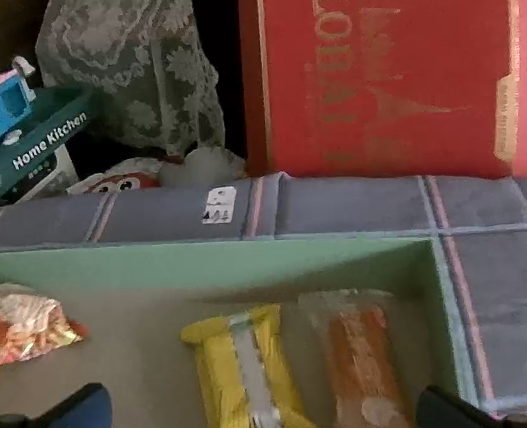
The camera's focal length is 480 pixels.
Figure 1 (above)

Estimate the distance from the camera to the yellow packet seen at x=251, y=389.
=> 25.3 centimeters.
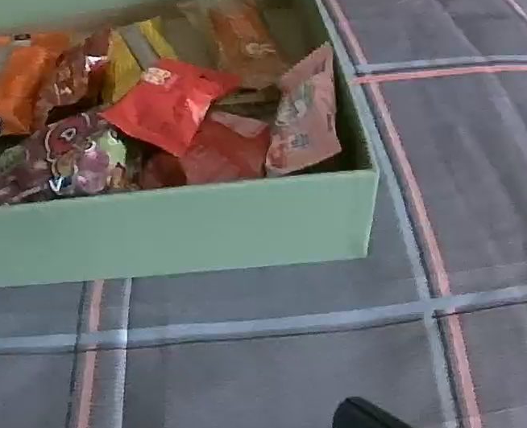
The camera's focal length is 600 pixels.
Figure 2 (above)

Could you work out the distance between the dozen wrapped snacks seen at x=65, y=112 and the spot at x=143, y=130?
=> 7.7 centimeters.
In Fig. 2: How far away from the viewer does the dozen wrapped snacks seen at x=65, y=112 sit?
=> 33.9 centimeters.
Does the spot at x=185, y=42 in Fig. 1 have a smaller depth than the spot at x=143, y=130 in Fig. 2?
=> No.
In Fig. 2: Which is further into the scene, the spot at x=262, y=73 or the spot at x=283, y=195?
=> The spot at x=262, y=73.
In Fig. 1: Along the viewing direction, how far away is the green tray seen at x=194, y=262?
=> 32.0 centimeters.
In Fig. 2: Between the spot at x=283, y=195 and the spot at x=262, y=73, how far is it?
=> 11.6 centimeters.
